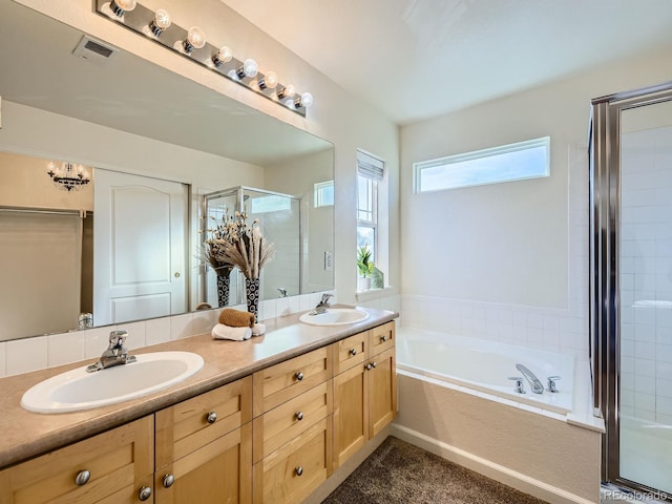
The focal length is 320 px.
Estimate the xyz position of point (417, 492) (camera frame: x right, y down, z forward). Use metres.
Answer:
(0.44, 1.29, 1.73)

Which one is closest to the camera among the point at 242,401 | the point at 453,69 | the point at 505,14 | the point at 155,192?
the point at 242,401

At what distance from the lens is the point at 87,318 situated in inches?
49.5

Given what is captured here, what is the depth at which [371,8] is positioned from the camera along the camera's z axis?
1754 mm

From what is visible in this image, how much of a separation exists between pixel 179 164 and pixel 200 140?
0.19m

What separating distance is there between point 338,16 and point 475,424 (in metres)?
2.50

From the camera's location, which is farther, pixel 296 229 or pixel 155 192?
pixel 296 229

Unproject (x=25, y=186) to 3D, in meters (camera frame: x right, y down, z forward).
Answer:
(-1.10, -0.23, 1.14)

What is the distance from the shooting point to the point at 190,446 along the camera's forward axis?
100cm

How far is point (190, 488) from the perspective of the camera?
1.01 m

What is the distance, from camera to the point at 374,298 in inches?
116

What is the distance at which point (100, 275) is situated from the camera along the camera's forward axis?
1.31m

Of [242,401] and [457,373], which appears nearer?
[242,401]

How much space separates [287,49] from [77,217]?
1.61 m

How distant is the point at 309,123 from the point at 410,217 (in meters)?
1.52

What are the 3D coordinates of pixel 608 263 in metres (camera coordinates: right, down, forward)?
(1.47, 0.06, 1.74)

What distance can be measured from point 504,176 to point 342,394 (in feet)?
7.45

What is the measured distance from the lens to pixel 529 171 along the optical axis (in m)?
2.66

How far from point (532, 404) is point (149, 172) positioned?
7.59 feet

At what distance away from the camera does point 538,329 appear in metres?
2.60

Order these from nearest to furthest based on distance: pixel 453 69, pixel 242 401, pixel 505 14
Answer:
pixel 242 401 < pixel 505 14 < pixel 453 69

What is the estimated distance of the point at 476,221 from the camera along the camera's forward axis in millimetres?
2906

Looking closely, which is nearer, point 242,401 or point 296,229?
point 242,401
